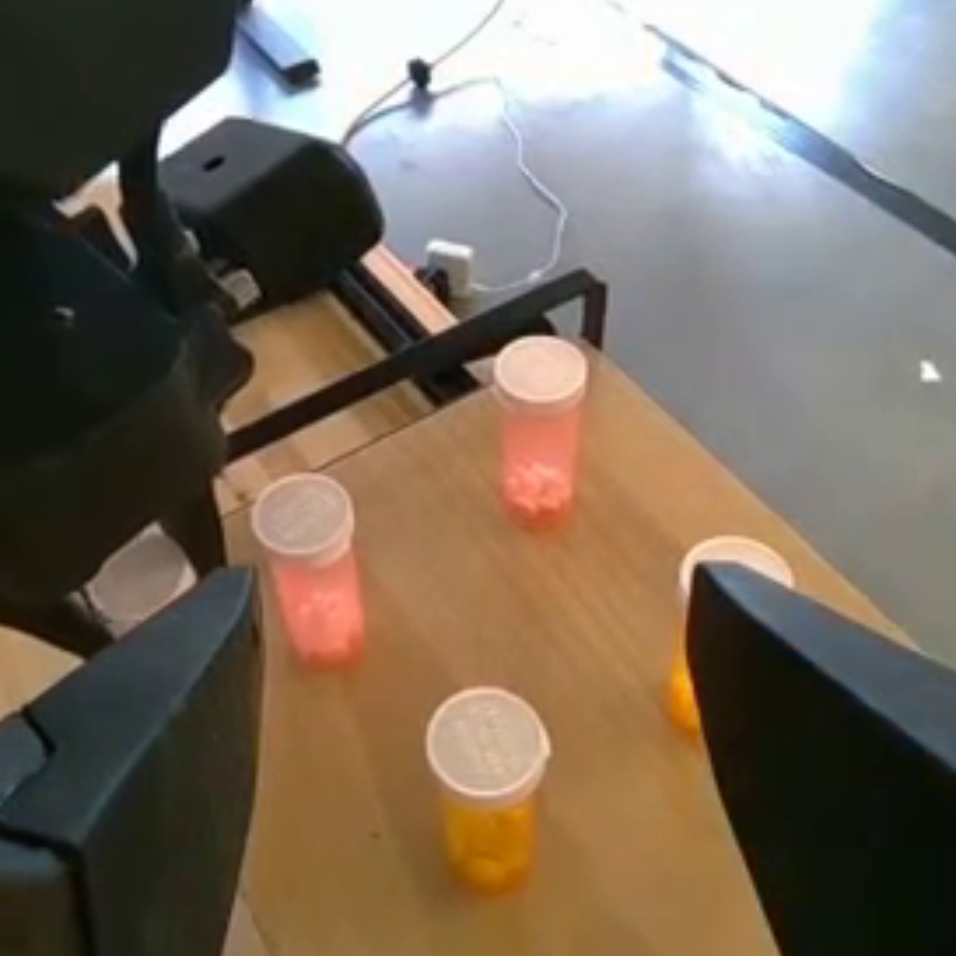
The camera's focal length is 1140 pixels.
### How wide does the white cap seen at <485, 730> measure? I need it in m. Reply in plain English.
A grasp on the white cap seen at <485, 730> requires a jaw opening of about 0.026 m.

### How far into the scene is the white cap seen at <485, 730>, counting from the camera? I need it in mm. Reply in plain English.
In camera coordinates, the white cap seen at <485, 730> has a depth of 252 mm.

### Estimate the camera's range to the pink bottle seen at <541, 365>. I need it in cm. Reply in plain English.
The z-distance from the camera to the pink bottle seen at <541, 365> is 32.6 cm.

